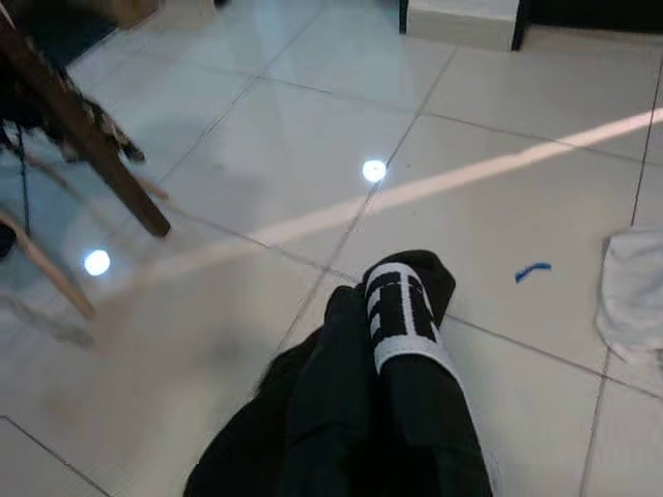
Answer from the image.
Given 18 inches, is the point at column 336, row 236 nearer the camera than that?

no

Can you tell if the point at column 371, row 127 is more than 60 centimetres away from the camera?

yes

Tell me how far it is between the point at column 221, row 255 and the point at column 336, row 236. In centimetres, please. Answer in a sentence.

The point at column 221, row 255 and the point at column 336, row 236 are 27.4 centimetres apart.

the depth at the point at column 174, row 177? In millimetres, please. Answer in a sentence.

Relative to the camera, the point at column 174, row 177 sits at a depth of 1141 millimetres.

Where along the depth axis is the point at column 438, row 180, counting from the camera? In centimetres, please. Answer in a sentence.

The estimated depth of the point at column 438, row 180 from the camera is 103.0 centimetres.

